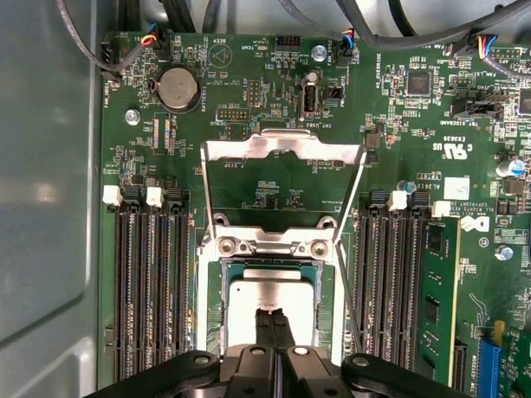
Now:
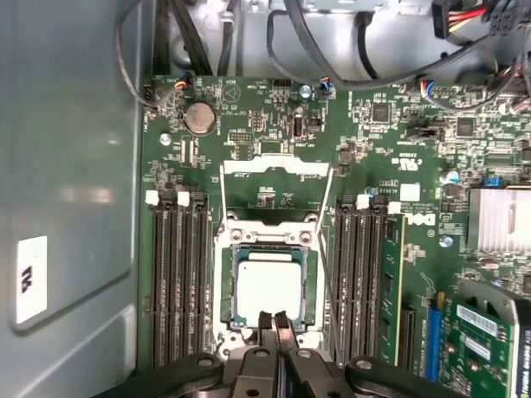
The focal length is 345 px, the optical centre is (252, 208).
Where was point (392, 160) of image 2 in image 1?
[434, 145]
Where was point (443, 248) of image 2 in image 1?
[501, 262]
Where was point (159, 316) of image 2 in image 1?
[126, 352]
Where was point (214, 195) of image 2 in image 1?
[198, 191]
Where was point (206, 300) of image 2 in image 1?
[188, 331]
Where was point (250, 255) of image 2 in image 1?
[246, 272]
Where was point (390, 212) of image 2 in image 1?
[435, 215]
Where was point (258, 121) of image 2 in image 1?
[256, 93]
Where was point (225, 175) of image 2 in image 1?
[210, 161]
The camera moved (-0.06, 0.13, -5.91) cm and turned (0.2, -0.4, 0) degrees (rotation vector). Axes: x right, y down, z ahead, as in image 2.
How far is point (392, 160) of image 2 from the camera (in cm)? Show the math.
Same point in image 1: (434, 145)
Lens distortion: small
Corrected for the turn = (434, 145) rotated by (-0.2, 0.4, 0) degrees = (437, 146)
Disparity in x = 437 - 392 = 45 px
Pixels from centre = 437 - 252 = 185 px
Depth = (focal length × move right - pixels from centre × move ahead) / disparity = (345 × (-0.06) - 185 × (-5.91)) / 45 = (-20.7 - (-1093.35)) / 45 = 1072.65 / 45 = 23.8 cm
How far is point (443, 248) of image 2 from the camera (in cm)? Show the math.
Same point in image 1: (501, 262)
Lens distortion: small
Corrected for the turn = (501, 262) rotated by (-0.2, 0.4, 0) degrees = (505, 264)
Disparity in x = 505 - 443 = 62 px
Pixels from centre = 505 - 252 = 253 px
Depth = (focal length × move right - pixels from centre × move ahead) / disparity = (345 × (-0.06) - 253 × (-5.91)) / 62 = (-20.7 - (-1495.23)) / 62 = 1474.53 / 62 = 23.8 cm
